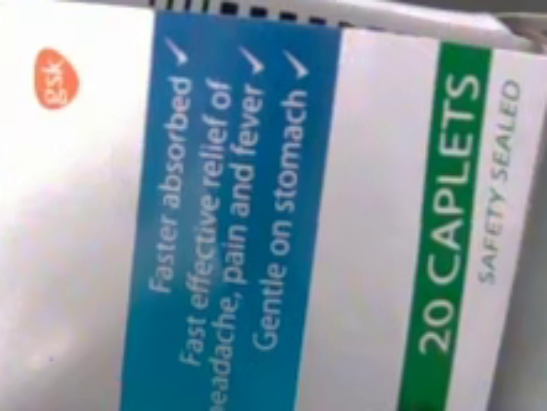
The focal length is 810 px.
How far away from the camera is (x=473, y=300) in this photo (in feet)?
0.247

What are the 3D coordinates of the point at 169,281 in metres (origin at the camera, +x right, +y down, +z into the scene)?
(-0.010, 0.007, 0.073)

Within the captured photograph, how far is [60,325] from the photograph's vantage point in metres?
0.072

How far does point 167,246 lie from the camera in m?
0.072

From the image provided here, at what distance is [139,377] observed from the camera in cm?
7.3

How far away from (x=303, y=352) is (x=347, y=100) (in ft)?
0.076

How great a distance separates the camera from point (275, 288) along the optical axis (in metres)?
0.073

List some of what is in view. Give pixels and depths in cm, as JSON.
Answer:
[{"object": "white caplet box", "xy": [243, 246], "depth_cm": 7.3}]

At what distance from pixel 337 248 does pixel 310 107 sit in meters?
0.013

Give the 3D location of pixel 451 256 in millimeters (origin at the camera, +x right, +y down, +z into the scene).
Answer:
(16, 5, 75)

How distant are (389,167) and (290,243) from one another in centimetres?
1.1

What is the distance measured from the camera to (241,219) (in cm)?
7.2

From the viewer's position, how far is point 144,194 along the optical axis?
2.82 inches

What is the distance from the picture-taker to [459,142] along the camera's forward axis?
0.241 ft
